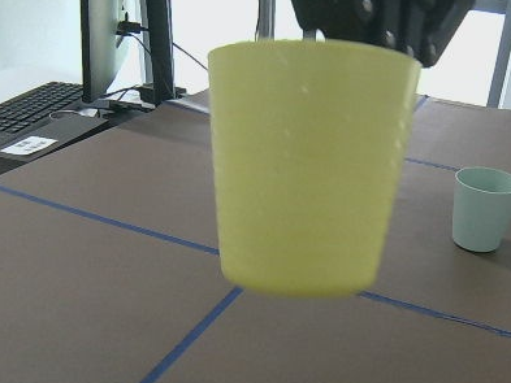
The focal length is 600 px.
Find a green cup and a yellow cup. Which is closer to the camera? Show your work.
Green cup: pixel (486, 194), depth ~ 67.4 cm
Yellow cup: pixel (290, 143), depth ~ 22.7 cm
Compare the depths: 22.7 < 67.4
Closer to the camera: yellow cup
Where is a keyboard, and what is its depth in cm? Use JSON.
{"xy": [4, 123], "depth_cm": 112.8}
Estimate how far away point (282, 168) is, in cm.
23.2
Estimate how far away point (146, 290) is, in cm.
59.7
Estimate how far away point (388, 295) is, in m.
0.625
